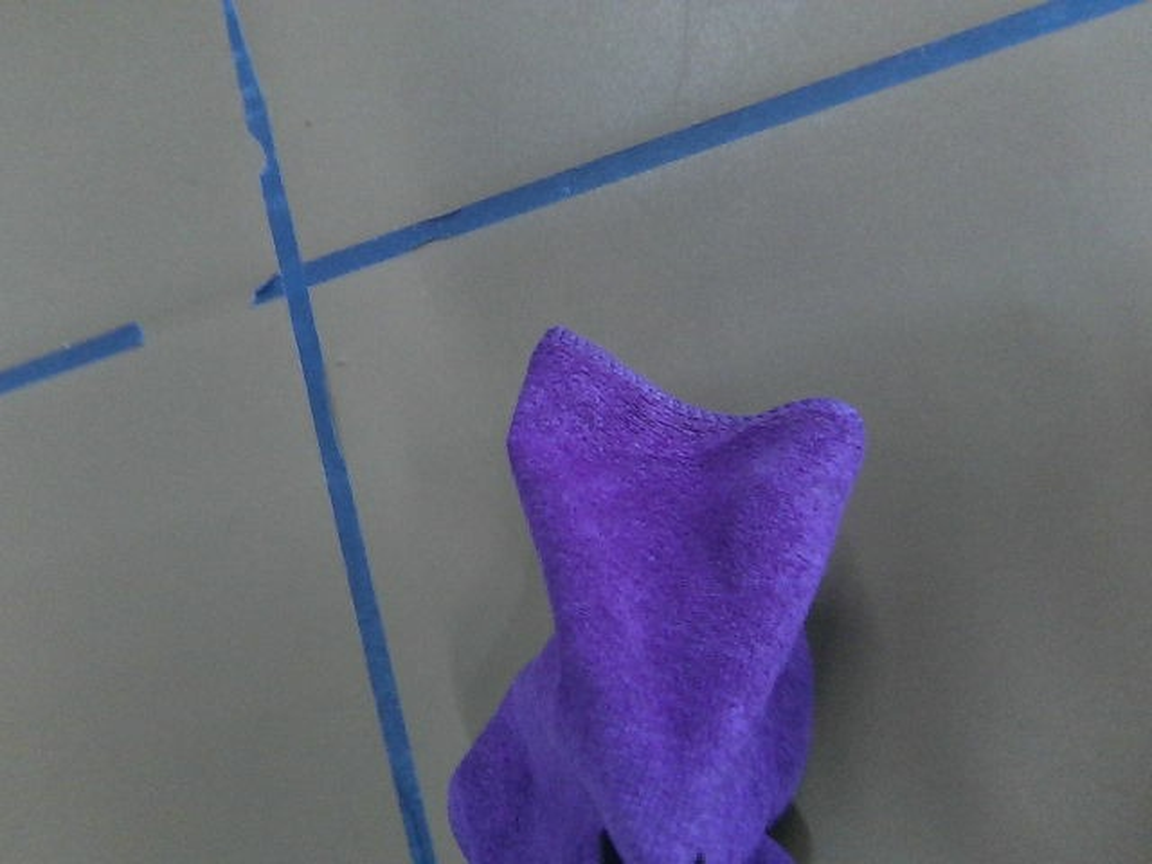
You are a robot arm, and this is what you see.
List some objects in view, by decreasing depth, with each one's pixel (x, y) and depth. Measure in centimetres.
blue tape: [128, 337]; 34.2 cm
blue tape: [396, 247]; 31.8 cm
blue tape: [369, 621]; 31.4 cm

